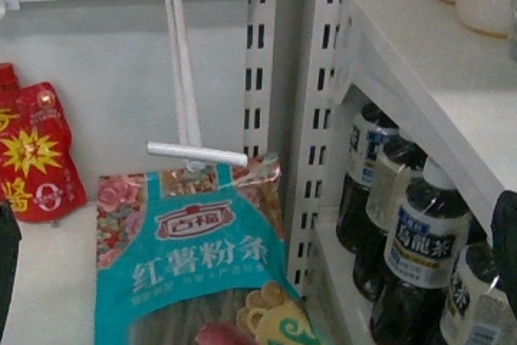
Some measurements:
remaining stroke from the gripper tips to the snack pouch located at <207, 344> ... 8.2 inches.
